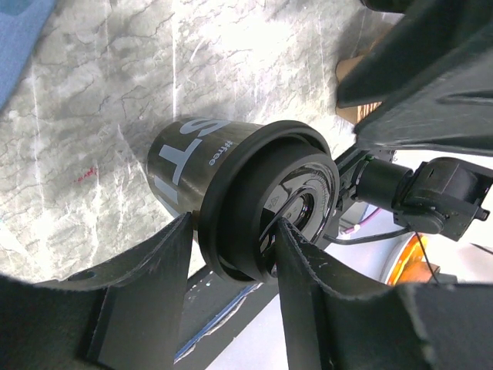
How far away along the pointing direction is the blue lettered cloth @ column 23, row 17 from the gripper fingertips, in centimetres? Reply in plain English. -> 5.8 cm from the fingertips.
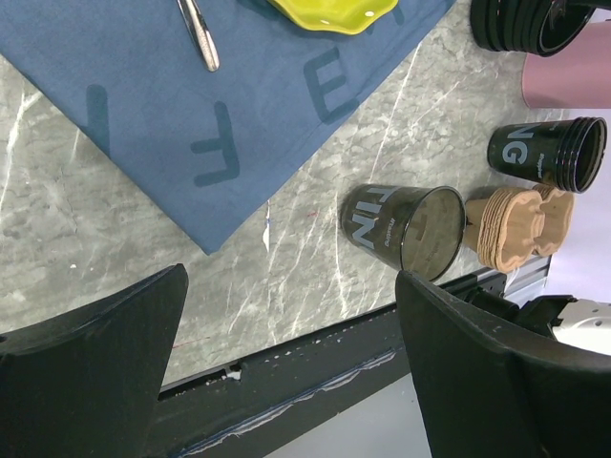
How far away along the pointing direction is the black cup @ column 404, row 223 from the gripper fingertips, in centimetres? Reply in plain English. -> 11.5 cm from the fingertips.
